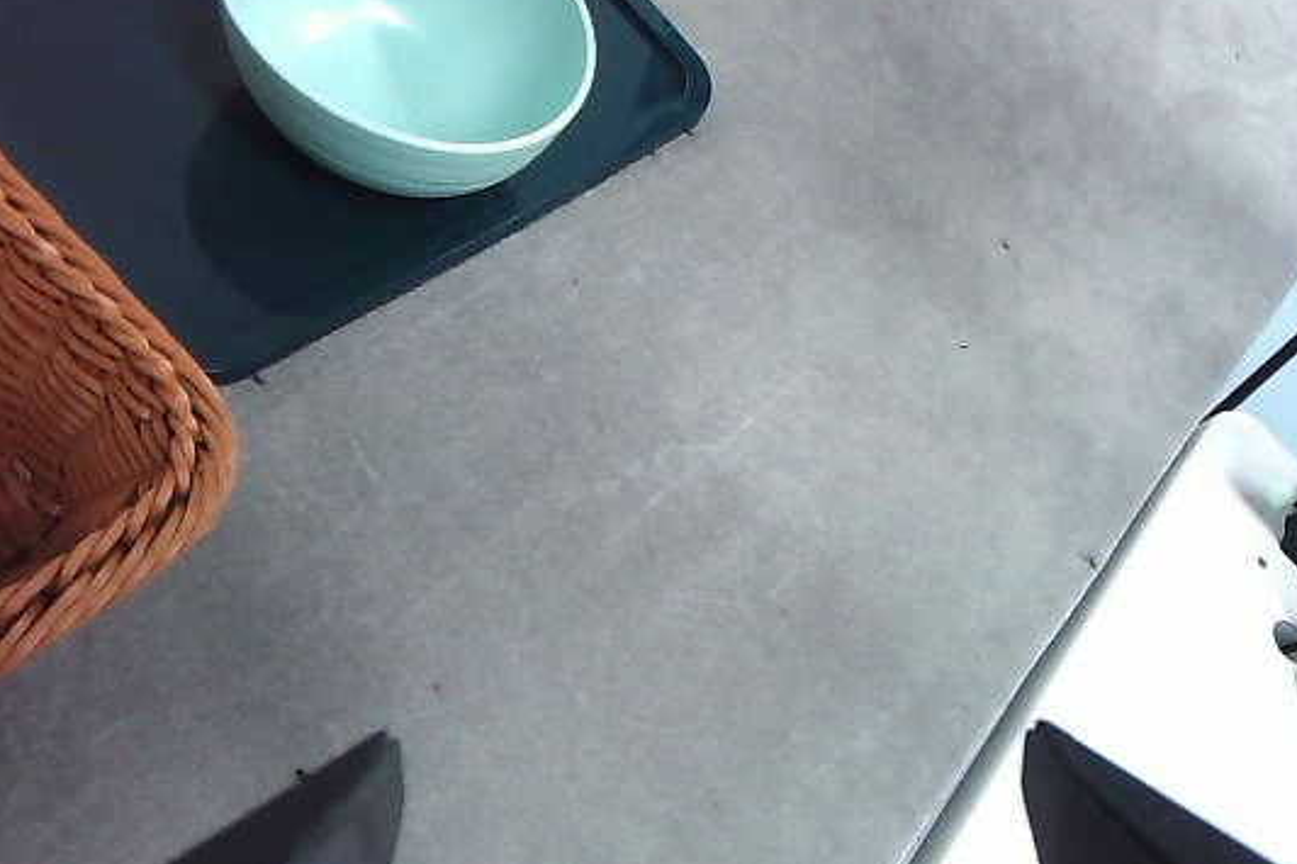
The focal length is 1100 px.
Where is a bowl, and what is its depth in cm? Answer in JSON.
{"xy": [402, 42], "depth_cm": 41.3}
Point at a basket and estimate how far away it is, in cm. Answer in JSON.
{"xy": [42, 456], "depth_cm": 28.9}
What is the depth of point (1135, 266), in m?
0.570
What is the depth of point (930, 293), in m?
0.494
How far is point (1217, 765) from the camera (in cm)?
44.9
